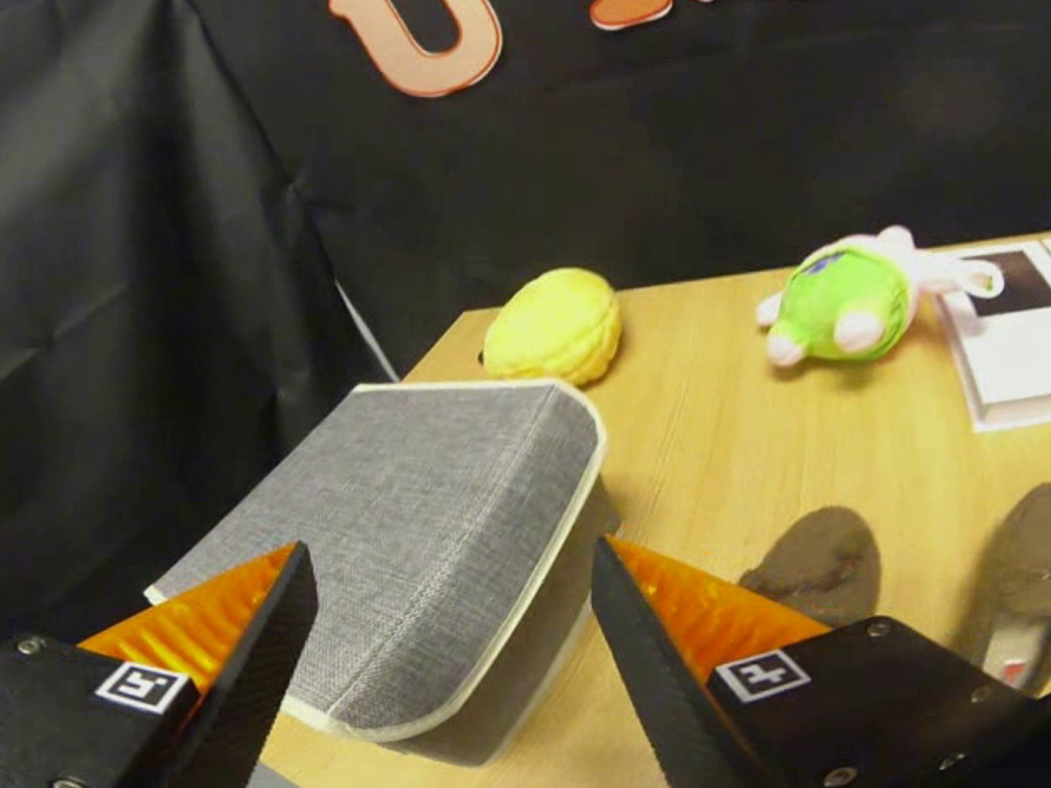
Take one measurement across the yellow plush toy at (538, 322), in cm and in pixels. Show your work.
Real size: about 13.9 cm
Edge pixels: (493, 318), (621, 332)
Size in the image = sqrt((621 - 493)^2 + (332 - 318)^2) = 129 px
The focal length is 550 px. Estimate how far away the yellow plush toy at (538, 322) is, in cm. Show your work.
Distance = focal length * real size / size in the image = 550 * 13.9 / 129 = 59.3 cm
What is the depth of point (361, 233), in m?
1.02
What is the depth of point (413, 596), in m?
0.21
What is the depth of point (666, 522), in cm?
37.0
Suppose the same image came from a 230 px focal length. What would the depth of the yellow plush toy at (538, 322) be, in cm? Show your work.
Distance = focal length * real size / size in the image = 230 * 13.9 / 129 = 24.8 cm
